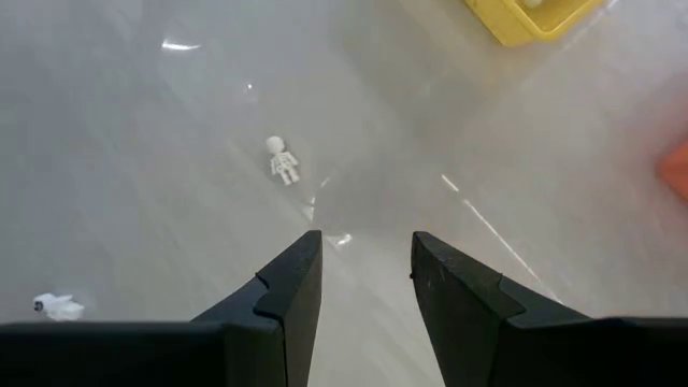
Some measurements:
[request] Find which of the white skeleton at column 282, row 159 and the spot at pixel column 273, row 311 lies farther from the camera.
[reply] the white skeleton at column 282, row 159
